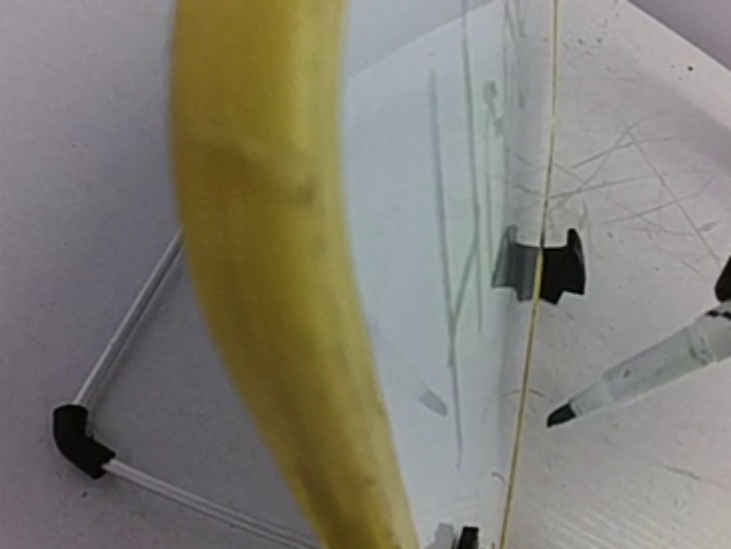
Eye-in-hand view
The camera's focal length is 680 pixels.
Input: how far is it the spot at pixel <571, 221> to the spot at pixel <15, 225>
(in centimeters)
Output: Best guess: 27.3 centimetres.
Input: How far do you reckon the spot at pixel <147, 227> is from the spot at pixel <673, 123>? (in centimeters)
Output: Estimated: 39.0 centimetres.
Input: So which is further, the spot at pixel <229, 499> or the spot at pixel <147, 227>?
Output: It's the spot at pixel <147, 227>.
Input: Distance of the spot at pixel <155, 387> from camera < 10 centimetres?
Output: No
